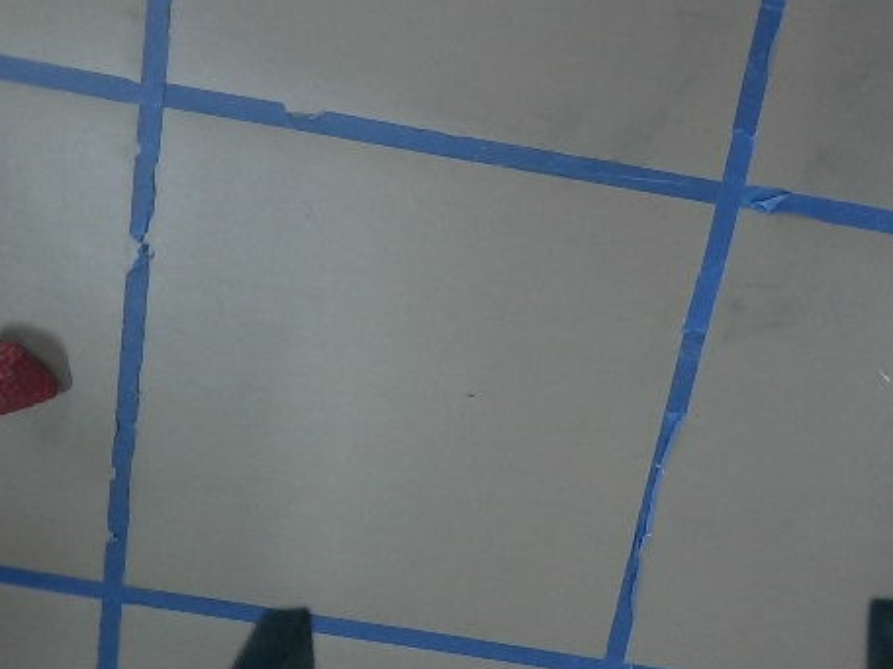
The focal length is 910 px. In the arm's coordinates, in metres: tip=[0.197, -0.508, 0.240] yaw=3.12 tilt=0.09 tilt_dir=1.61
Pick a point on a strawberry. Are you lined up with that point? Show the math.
Strawberry: at (0, 378)
Going straight down, the gripper lands at: (545, 324)
Offset right in the picture ≈ -0.226 m
Offset up in the picture ≈ -0.012 m
Picture right, in the arm's axes = (cos(yaw), sin(yaw)) = (cos(3.12), sin(3.12)) = (-1.000, 0.022)
Picture up, in the arm's axes = (-sin(yaw), cos(yaw)) = (-0.022, -1.000)
Move = offset right · picture right + offset up · picture up = -0.226 · (-1.000, 0.022) + (-0.012) · (-0.022, -1.000) = (0.226, 0.007) m
New position = tip + move = (0.197, -0.508) + (0.226, 0.007) = (0.423, -0.501) m
Distance to move = √(0.226² + 0.007²) = 0.226 m
Lined up (within 0.02 m)? 0.226 ≥ 0.02, so no
